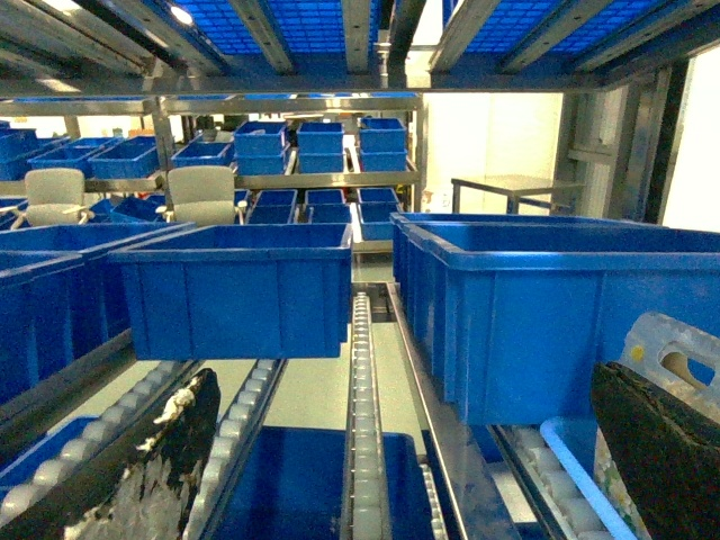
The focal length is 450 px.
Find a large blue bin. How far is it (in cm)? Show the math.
Pixel: (261, 291)
Opposite edges: (127, 295), (349, 290)
Apparent size = √((349 − 127)² + (295 − 290)²) = 222 px
True size ≈ 32.3 cm
Distance = focal length × true size / apparent size = 450 × 32.3 / 222 = 65.5 cm
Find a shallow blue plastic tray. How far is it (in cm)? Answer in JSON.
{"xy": [36, 280], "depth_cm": 54.5}
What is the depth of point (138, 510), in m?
0.070
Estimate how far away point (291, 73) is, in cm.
91.3
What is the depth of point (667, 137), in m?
0.843
